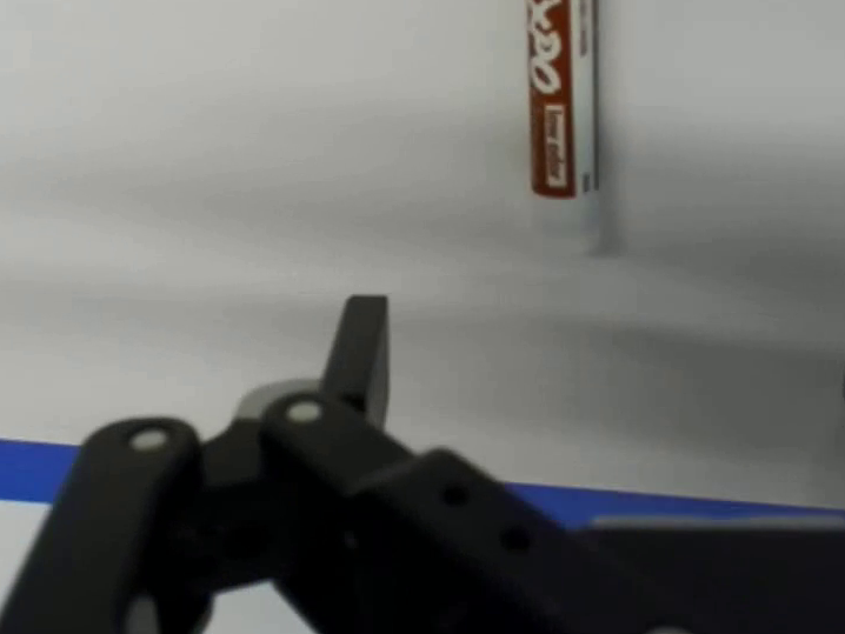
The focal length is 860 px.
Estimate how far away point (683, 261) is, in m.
0.25
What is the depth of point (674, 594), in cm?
8.1
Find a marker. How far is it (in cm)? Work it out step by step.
Position in the image: (571, 126)
Edges: (527, 27), (596, 27)
Apparent size = 596 − 527 = 69 px
True size ≈ 1.7 cm
Depth = focal length × true size ÷ apparent size = 860 × 1.7 ÷ 69 = 21.2 cm
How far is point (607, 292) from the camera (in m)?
0.25
